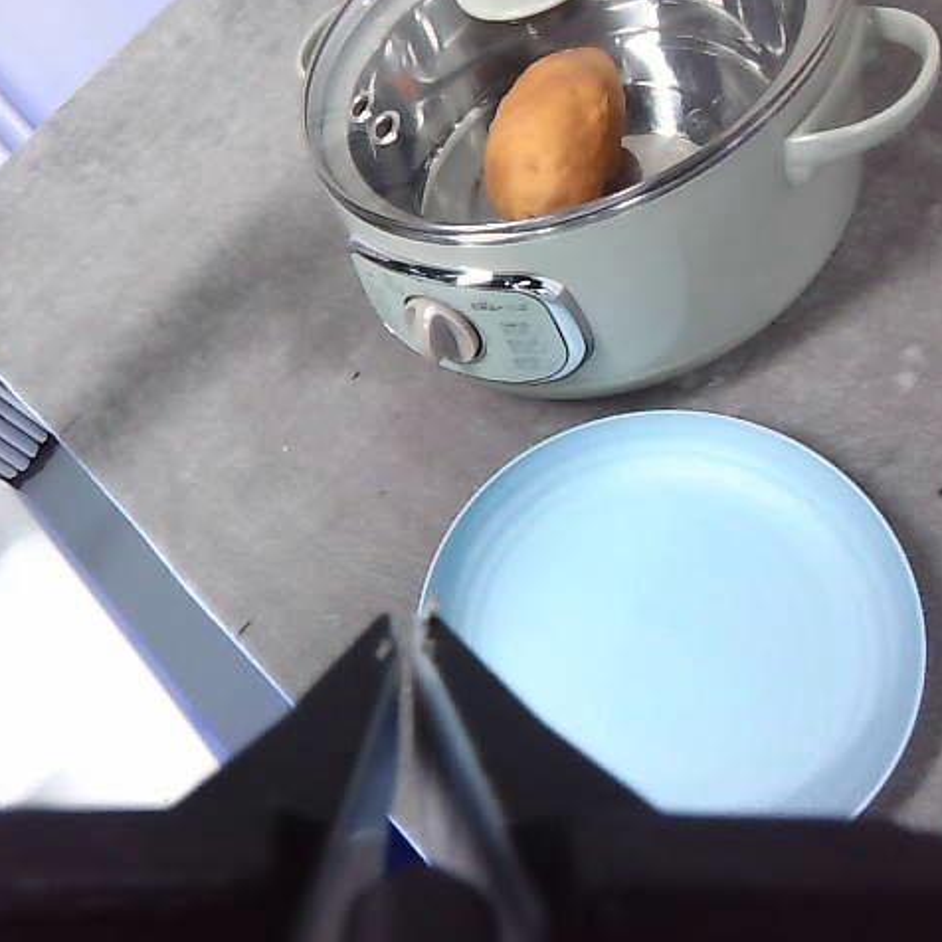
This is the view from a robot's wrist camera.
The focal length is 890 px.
### To reach the lid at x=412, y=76 starting at the handle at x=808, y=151, which would be the wrong way to move in the image, left or right?
right

### Suppose the handle stays put and the potato gets nudged toward it. Seen from the camera, does the potato slide right or left?
right

